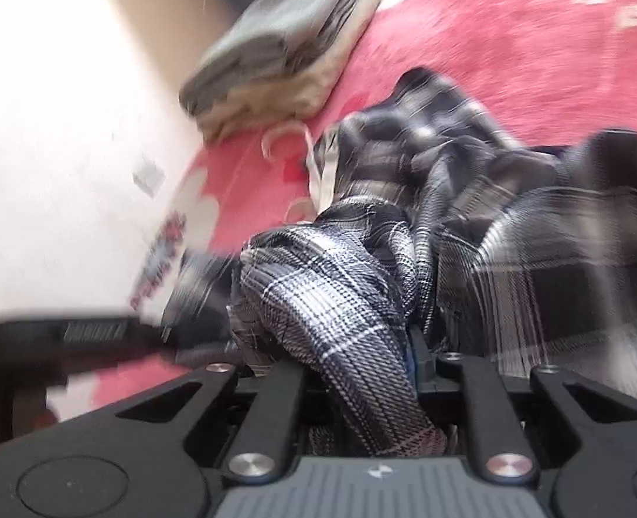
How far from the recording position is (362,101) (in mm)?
457

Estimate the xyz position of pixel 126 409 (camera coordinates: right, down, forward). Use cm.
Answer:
(-3.9, 2.9, 7.7)

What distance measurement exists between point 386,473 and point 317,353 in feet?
0.14

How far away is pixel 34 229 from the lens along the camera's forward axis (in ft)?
3.31

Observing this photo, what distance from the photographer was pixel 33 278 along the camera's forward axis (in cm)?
100.0

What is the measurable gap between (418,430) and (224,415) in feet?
0.14

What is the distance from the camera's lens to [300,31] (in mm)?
477

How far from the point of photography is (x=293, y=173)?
452mm

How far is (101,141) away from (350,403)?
1.31 m

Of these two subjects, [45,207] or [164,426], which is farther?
[45,207]

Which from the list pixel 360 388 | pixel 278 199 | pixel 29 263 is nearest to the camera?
pixel 360 388

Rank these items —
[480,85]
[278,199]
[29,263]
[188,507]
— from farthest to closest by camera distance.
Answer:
[29,263] → [278,199] → [480,85] → [188,507]

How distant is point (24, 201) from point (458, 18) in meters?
1.12

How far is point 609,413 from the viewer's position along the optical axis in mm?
68

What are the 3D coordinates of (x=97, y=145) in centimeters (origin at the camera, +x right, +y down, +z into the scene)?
(-66.7, -33.0, 115.3)

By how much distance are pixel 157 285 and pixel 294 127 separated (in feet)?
0.84

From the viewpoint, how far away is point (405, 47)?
0.47 m

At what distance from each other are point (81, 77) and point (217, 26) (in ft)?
1.89

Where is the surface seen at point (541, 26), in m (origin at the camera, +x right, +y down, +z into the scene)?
(0.212, -0.232, 0.344)

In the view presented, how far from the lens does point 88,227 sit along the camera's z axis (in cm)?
113.3

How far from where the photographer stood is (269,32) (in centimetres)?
48.0

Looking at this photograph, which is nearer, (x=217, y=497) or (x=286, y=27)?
(x=217, y=497)

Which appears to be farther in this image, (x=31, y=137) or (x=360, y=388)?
(x=31, y=137)
